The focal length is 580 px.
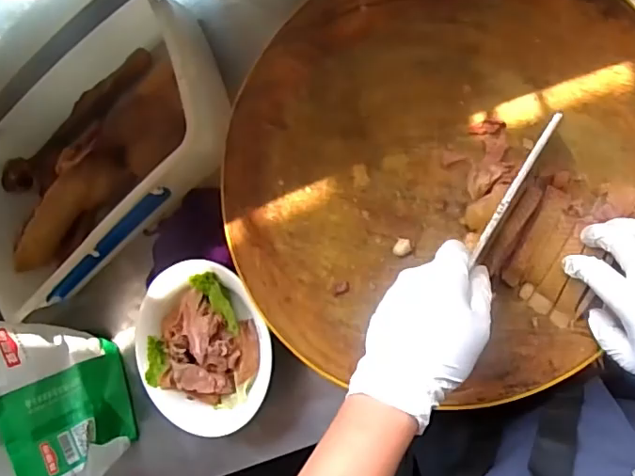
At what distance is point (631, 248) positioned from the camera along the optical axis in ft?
1.341

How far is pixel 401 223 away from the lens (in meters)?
0.555

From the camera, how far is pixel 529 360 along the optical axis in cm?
49.4

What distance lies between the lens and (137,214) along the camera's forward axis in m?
0.638

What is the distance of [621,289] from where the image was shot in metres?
0.405

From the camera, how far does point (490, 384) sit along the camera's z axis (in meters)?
0.512
